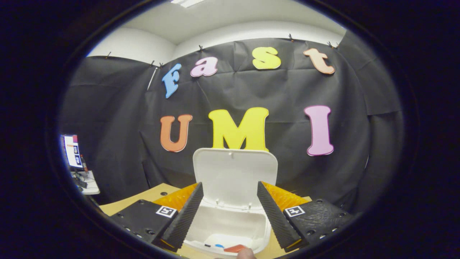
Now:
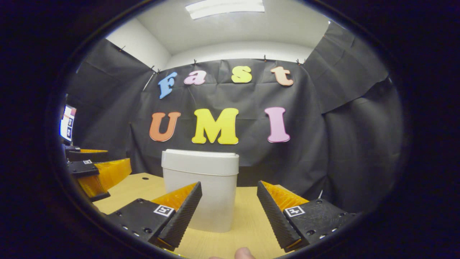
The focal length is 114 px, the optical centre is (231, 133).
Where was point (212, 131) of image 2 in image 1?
[234, 140]
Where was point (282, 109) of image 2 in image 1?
[327, 109]
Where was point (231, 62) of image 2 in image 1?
[248, 43]
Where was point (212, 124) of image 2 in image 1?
[233, 130]
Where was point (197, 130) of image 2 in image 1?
[215, 138]
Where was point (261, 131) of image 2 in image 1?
[299, 140]
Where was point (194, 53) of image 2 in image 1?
[201, 39]
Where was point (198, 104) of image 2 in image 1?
[212, 104]
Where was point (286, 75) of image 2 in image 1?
[324, 59]
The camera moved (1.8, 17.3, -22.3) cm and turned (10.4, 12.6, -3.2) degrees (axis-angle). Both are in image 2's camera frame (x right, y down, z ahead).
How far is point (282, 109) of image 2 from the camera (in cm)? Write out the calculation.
Same point in image 1: (327, 109)
Lens distortion: too large to triangulate
Depth ≈ 78.4 cm
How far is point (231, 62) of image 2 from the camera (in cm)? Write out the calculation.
Same point in image 1: (248, 43)
Lens distortion: too large to triangulate
Depth ≈ 98.0 cm
